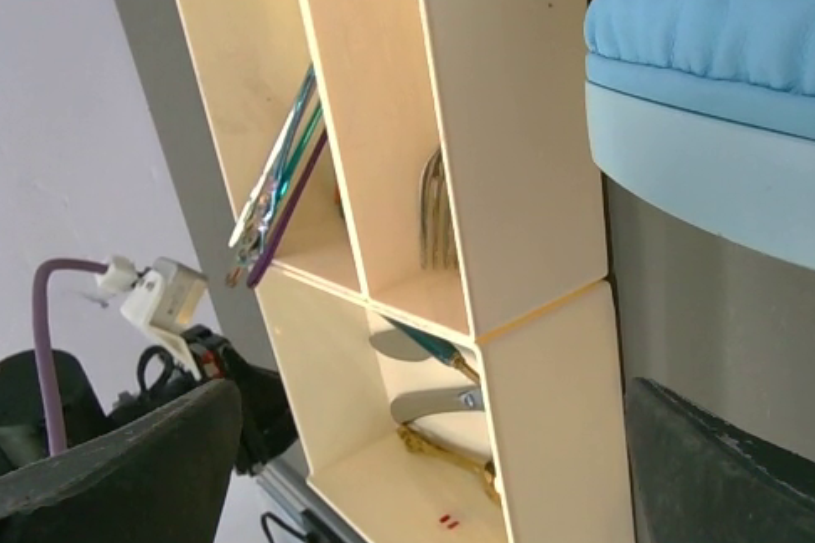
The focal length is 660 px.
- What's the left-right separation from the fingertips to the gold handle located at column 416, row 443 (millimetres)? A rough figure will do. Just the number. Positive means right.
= -16
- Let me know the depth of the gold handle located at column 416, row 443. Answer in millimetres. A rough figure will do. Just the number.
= 436
